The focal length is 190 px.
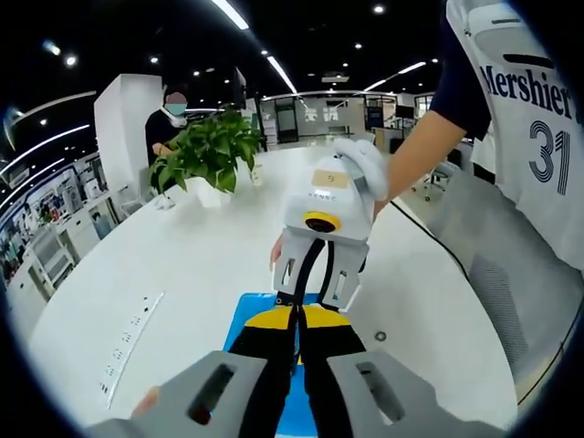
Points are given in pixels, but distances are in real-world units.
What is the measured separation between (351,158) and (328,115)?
243.04 inches

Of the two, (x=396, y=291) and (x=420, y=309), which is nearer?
(x=420, y=309)

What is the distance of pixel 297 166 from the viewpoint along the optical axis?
40.48 inches

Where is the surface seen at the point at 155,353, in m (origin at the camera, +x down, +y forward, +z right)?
(0.200, 0.178, -0.208)

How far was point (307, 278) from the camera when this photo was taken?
18.0cm

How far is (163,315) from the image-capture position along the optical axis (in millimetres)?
247

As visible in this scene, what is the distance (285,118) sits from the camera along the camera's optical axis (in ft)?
18.020

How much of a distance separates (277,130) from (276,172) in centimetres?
531.2

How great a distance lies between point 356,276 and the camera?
0.545ft

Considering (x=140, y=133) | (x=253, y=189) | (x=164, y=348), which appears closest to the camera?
(x=164, y=348)

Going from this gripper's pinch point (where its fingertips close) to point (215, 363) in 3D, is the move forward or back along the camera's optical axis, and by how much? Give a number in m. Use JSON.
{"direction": "back", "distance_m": 0.068}

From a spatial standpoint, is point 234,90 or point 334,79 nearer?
point 234,90

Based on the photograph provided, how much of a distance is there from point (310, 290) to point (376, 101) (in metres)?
6.560

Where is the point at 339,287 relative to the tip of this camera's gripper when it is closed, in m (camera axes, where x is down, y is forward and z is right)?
(0.003, 0.049, 0.038)

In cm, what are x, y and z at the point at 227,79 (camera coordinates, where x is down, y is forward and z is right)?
(-346.8, 360.8, -163.6)

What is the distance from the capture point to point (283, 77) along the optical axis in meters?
4.165

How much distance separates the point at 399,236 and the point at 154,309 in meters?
0.519

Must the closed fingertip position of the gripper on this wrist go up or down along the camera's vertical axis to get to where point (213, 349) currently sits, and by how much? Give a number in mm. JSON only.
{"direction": "down", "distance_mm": 117}

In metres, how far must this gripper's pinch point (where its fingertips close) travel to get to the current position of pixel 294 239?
0.084

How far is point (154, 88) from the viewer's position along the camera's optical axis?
2.039 m

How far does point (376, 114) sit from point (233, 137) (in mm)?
6151

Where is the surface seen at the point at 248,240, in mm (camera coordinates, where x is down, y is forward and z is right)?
(47, 438, -106)

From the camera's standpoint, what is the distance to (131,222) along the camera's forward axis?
0.645 meters

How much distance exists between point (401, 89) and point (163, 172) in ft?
22.342

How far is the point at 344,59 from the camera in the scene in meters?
3.300

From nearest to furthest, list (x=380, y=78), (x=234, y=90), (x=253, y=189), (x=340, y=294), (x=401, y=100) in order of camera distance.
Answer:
(x=340, y=294)
(x=253, y=189)
(x=234, y=90)
(x=380, y=78)
(x=401, y=100)

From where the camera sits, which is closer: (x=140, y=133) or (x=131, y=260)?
(x=131, y=260)
